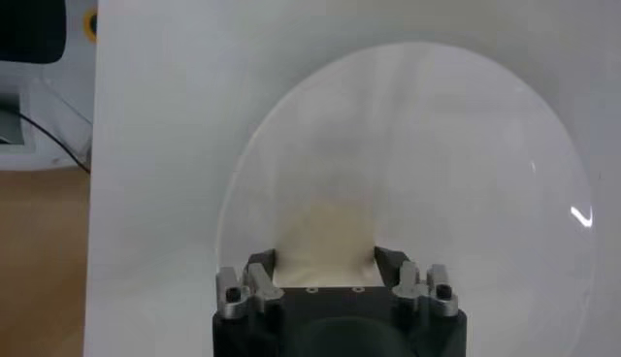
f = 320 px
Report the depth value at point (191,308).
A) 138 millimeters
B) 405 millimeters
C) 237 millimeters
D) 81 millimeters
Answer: C
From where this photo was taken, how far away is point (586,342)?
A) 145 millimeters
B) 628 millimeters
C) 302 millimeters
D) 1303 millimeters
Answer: C
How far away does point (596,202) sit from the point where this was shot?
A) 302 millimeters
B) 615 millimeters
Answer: A
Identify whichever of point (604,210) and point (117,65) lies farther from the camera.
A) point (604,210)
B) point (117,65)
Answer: A
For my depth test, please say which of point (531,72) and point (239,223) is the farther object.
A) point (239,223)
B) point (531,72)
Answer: B
